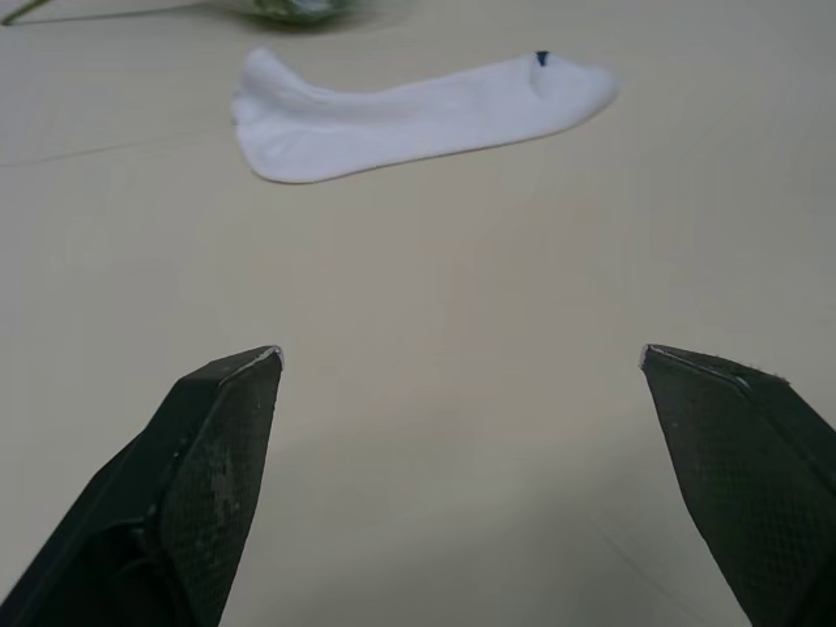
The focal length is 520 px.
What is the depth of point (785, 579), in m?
0.064
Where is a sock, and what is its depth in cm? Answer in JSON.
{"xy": [303, 133], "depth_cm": 27.6}
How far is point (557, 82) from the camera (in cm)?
30.3
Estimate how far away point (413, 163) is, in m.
0.257
